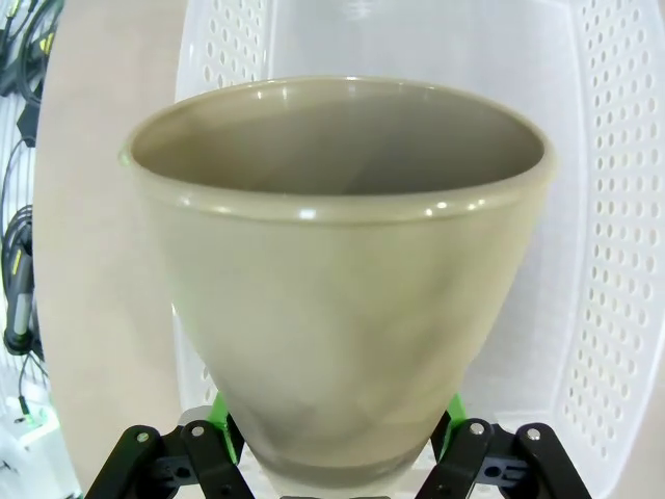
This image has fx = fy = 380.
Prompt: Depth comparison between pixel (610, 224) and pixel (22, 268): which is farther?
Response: pixel (22, 268)

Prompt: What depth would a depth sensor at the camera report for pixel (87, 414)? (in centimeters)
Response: 26.0

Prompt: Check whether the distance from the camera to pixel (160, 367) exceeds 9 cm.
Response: yes

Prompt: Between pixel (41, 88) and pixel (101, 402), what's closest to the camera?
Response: pixel (101, 402)

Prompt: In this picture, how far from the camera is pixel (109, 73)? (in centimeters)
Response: 21.4

